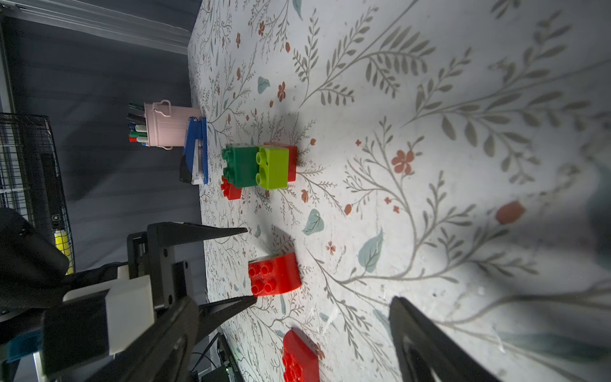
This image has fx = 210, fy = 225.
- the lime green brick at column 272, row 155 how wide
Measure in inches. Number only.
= 0.9
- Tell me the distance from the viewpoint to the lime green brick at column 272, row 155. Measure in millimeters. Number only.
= 170
